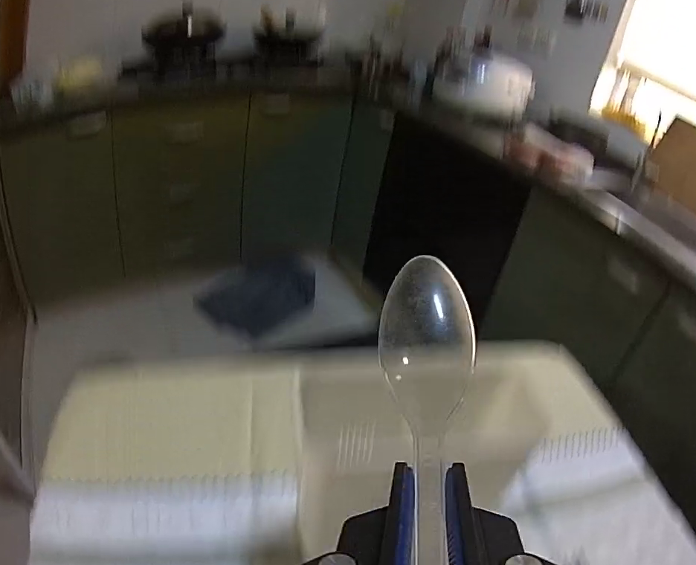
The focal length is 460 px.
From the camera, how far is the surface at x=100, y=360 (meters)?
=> 1.176 meters or so.
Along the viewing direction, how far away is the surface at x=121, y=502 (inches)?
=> It's about 12.5 inches away.
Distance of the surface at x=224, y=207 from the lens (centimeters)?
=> 167.0 centimeters, roughly.
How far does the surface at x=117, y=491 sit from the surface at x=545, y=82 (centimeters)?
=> Just about 178.0 centimeters.
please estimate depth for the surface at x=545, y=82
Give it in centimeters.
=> 151.9 centimeters, roughly.
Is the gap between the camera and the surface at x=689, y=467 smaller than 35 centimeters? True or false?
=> False.
